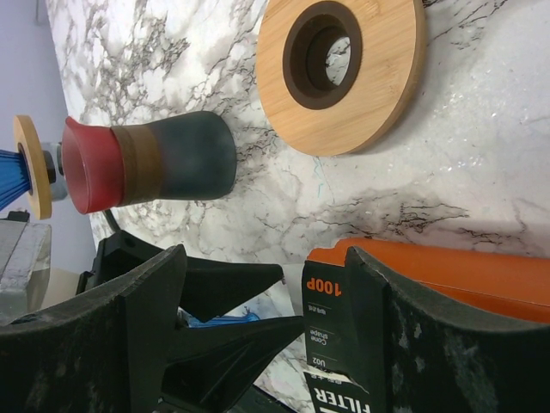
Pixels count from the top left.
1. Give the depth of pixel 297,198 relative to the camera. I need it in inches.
10.9 in
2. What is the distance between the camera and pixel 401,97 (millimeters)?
174 mm
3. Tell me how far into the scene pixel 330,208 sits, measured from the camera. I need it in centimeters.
25.3 cm
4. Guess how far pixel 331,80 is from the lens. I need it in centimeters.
23.0 cm
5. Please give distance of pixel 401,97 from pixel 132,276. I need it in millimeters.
151 mm
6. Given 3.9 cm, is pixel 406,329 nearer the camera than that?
No
